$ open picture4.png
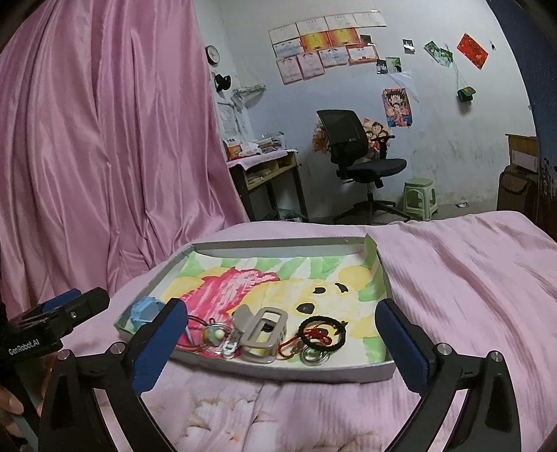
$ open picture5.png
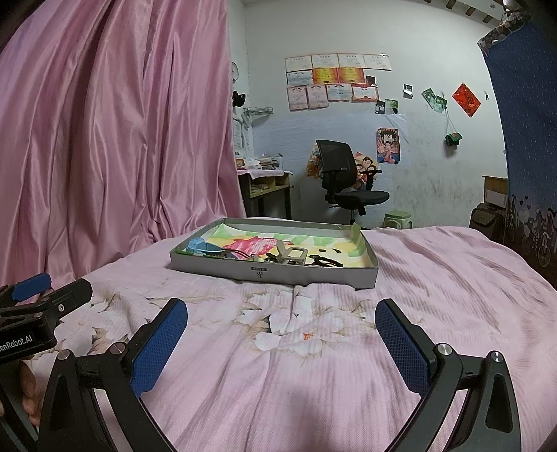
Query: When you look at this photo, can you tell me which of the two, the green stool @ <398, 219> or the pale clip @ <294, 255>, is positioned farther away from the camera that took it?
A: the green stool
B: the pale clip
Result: A
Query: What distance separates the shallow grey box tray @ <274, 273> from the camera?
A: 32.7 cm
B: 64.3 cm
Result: A
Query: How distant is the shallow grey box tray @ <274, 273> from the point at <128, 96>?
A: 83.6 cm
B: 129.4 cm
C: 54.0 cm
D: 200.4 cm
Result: A
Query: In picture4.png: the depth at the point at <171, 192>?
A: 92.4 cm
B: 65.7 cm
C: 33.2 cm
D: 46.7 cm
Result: A
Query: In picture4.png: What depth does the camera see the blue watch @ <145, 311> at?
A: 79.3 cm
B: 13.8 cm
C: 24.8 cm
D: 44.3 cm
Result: C
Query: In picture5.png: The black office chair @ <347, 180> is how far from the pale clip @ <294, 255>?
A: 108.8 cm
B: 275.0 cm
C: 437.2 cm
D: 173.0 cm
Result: D
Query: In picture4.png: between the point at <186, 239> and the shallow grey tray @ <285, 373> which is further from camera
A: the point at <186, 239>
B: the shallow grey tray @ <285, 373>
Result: A
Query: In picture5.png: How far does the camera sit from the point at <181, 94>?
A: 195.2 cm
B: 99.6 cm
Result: B
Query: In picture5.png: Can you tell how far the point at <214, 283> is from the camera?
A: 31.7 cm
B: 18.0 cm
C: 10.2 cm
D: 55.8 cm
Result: A
